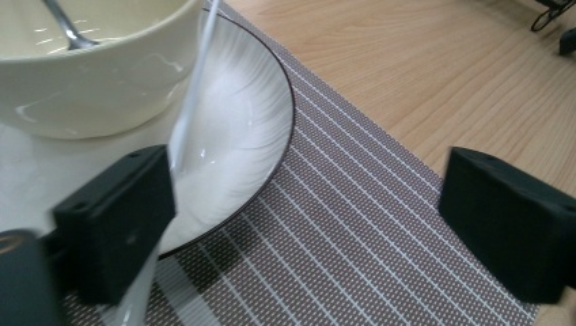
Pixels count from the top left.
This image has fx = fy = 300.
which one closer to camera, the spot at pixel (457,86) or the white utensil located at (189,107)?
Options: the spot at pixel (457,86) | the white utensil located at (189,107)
the white utensil located at (189,107)
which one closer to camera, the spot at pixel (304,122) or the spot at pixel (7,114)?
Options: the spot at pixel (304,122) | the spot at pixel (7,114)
the spot at pixel (7,114)
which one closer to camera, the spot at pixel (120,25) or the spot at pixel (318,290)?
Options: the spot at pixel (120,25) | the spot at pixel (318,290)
the spot at pixel (318,290)
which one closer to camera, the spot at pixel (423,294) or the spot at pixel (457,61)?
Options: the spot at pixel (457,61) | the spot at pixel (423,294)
the spot at pixel (423,294)
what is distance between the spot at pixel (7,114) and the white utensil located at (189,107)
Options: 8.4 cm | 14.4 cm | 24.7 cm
8.4 cm
